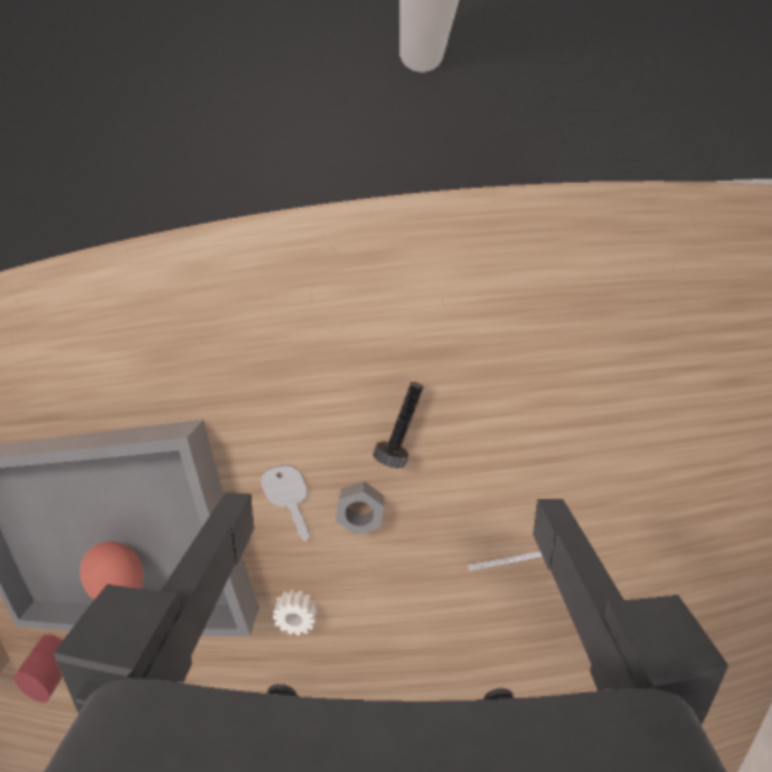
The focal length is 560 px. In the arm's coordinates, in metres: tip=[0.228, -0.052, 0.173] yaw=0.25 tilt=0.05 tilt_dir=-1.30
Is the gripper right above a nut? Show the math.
Nut: pixel (355, 519)
Spot straight below the gripper: (396, 387)
Offset right in the picture ~ -0.022 m
Offset up in the picture ~ -0.079 m
Picture right, in the arm's axes = (cos(yaw), sin(yaw)) = (cos(0.25), sin(0.25)) = (0.969, 0.247)
Picture up, in the arm's axes = (-sin(yaw), cos(yaw)) = (-0.247, 0.969)
Move = offset right * picture right + offset up * picture up = -0.022 * (0.969, 0.247) + (-0.079) * (-0.247, 0.969) = (-0.002, -0.082) m
Target = tip + move = (0.228, -0.052) + (-0.002, -0.082) = (0.226, -0.134) m
Distance to move = sqrt((-0.002)**2 + (-0.082)**2) = 0.082 m
Lined up (within 0.02 m)? 0.082 >= 0.02, so no
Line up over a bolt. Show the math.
Bolt: pixel (400, 430)
Spot straight below the gripper: (396, 387)
Offset right in the picture ~ 0.003 m
Offset up in the picture ~ -0.020 m
Picture right, in the arm's axes = (cos(yaw), sin(yaw)) = (cos(0.25), sin(0.25)) = (0.969, 0.247)
Picture up, in the arm's axes = (-sin(yaw), cos(yaw)) = (-0.247, 0.969)
Move = offset right * picture right + offset up * picture up = 0.003 * (0.969, 0.247) + (-0.020) * (-0.247, 0.969) = (0.008, -0.019) m
Target = tip + move = (0.228, -0.052) + (0.008, -0.019) = (0.236, -0.071) m
Distance to move = sqrt(0.008**2 + (-0.019)**2) = 0.021 m
Already lined up (within 0.02 m)? 0.021 >= 0.02, so no
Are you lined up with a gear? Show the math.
Gear: pixel (293, 618)
Spot straight below the gripper: (396, 387)
Offset right in the picture ~ -0.065 m
Offset up in the picture ~ -0.160 m
Picture right, in the arm's axes = (cos(yaw), sin(yaw)) = (cos(0.25), sin(0.25)) = (0.969, 0.247)
Picture up, in the arm's axes = (-sin(yaw), cos(yaw)) = (-0.247, 0.969)
Move = offset right * picture right + offset up * picture up = -0.065 * (0.969, 0.247) + (-0.160) * (-0.247, 0.969) = (-0.023, -0.171) m
Target = tip + move = (0.228, -0.052) + (-0.023, -0.171) = (0.205, -0.223) m
Distance to move = sqrt((-0.023)**2 + (-0.171)**2) = 0.173 m
Lined up (within 0.02 m)? 0.173 >= 0.02, so no
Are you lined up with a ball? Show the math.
Ball: pixel (110, 567)
Spot straight below the gripper: (396, 387)
Offset right in the picture ~ -0.173 m
Offset up in the picture ~ -0.107 m
Picture right, in the arm's axes = (cos(yaw), sin(yaw)) = (cos(0.25), sin(0.25)) = (0.969, 0.247)
Picture up, in the arm's axes = (-sin(yaw), cos(yaw)) = (-0.247, 0.969)
Move = offset right * picture right + offset up * picture up = -0.173 * (0.969, 0.247) + (-0.107) * (-0.247, 0.969) = (-0.141, -0.146) m
Target = tip + move = (0.228, -0.052) + (-0.141, -0.146) = (0.087, -0.198) m
Distance to move = sqrt((-0.141)**2 + (-0.146)**2) = 0.203 m
Lined up (within 0.02 m)? 0.203 >= 0.02, so no
